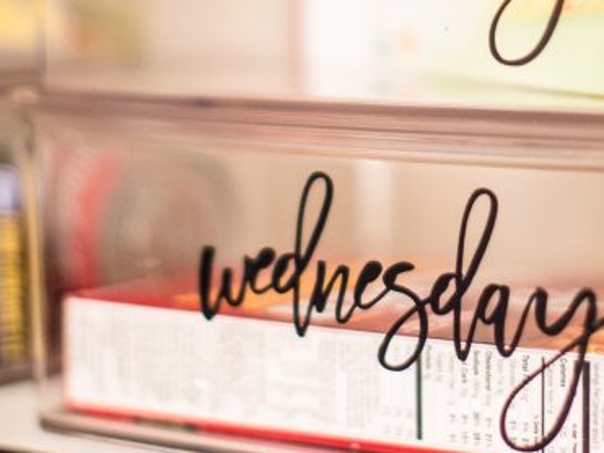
Along the camera's viewing axis, the black script lettering @ (422, 303) is 69 cm out.
Between the food package in bin @ (404, 375) and the black script lettering @ (422, 303), the distance is 2 cm.
The range from the camera to the surface at (455, 12) is 70 cm.
From the surface at (455, 12) to the surface at (332, 206) it is 6 cm.
